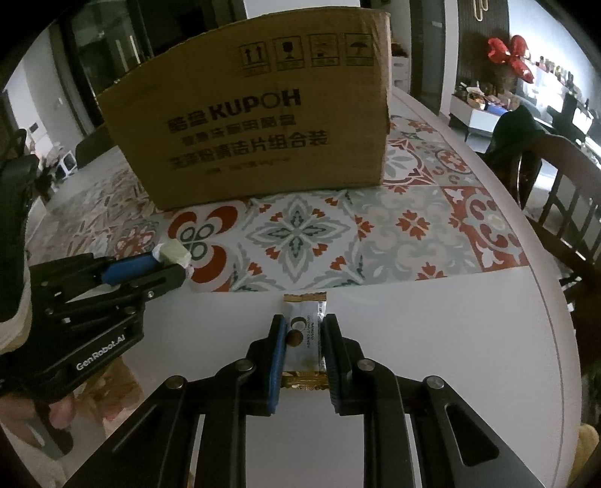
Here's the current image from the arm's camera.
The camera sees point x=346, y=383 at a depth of 2.8 in.
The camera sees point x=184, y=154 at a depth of 6.2 in.
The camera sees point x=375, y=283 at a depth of 5.6 in.
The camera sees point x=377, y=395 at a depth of 2.4 in.
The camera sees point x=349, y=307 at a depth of 5.3 in.
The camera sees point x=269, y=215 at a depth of 7.5 in.
